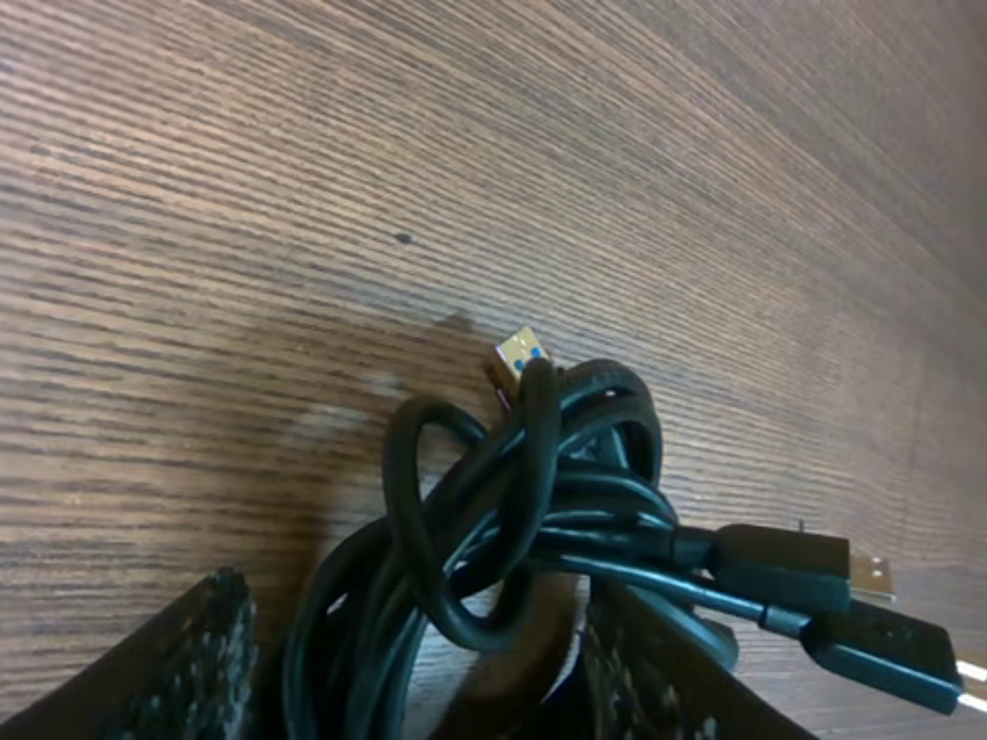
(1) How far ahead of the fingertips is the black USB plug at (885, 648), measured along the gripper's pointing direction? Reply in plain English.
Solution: Moving straight along its axis, the tool tip reaches the level of the black USB plug at (885, 648) after 1.0 centimeters.
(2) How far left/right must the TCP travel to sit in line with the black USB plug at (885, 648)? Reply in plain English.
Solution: Laterally, the black USB plug at (885, 648) lies away from the gripper tips by 7.9 centimeters to the right.
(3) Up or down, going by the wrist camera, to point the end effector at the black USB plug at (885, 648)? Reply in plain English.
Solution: In the wrist camera frame, the gripper points at the black USB plug at (885, 648) by going down.
